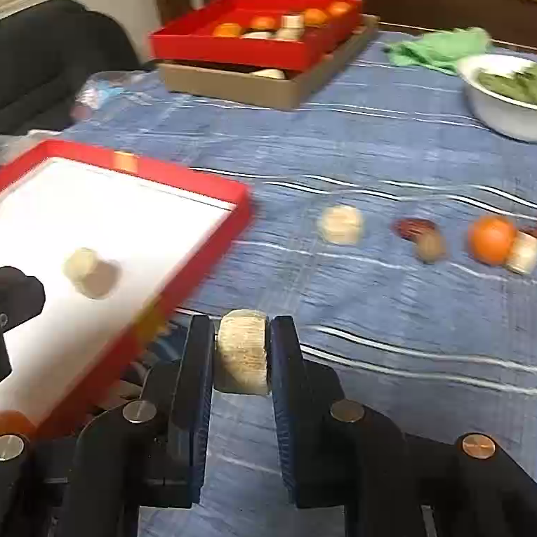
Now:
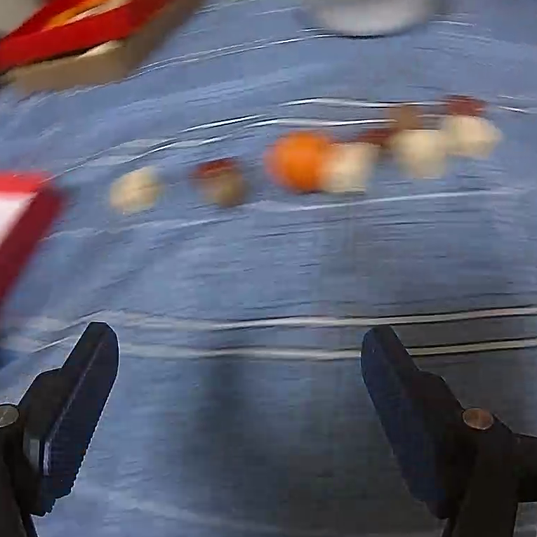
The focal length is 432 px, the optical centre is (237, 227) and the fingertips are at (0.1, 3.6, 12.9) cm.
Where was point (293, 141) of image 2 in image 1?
[488, 222]
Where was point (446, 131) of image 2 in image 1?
out of view
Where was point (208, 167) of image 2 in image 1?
[415, 224]
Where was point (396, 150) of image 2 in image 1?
out of view
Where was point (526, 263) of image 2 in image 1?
out of view
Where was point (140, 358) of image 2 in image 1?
[365, 372]
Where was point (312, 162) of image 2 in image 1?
[504, 243]
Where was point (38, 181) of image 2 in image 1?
[236, 190]
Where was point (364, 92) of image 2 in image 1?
[521, 191]
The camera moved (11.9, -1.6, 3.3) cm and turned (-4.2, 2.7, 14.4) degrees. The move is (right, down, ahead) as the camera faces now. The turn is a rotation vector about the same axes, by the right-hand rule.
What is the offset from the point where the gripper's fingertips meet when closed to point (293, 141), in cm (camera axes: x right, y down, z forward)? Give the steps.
Same point in image 1: (488, 222)
Lens distortion: too large to triangulate
Depth ≈ 22.1 cm
Right of the camera = (x - centre x) * depth / focal length = (293 - 237) * 22.1 / 432 = 2.9 cm
Down from the camera = (y - centre y) * depth / focal length = (141 - 227) * 22.1 / 432 = -4.4 cm
From the fingertips = (right, down, depth) - fingertips = (2.9, -4.4, 22.1) - (0.1, 3.6, 12.9) = (2.8, -8.0, 9.2) cm
Between the fingers? no
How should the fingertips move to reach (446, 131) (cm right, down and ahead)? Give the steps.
Same point in image 1: out of view, so can't triangulate
Depth ≈ 21.5 cm
Right of the camera ≈ 11.5 cm
Down from the camera ≈ -5.3 cm
From the fingertips = (right, down, depth) - fingertips = (11.5, -5.3, 21.5) - (0.1, 3.6, 12.9) = (11.4, -8.9, 8.6) cm
Between the fingers? no
